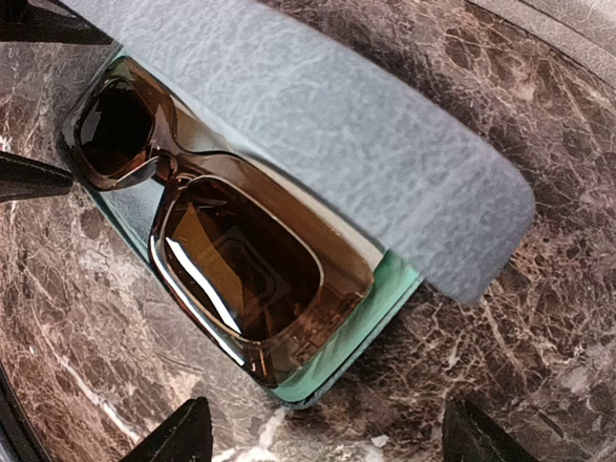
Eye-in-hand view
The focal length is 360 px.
Question: Need the vertical delta between the gripper's pointing axis and the rectangular grey textured case @ (381,153) in tool coordinates.
Answer: 7.9cm up.

Question: Relative to my fingertips, how far to the side is the rectangular grey textured case @ (381,153)?
Answer: Approximately 0.6cm right.

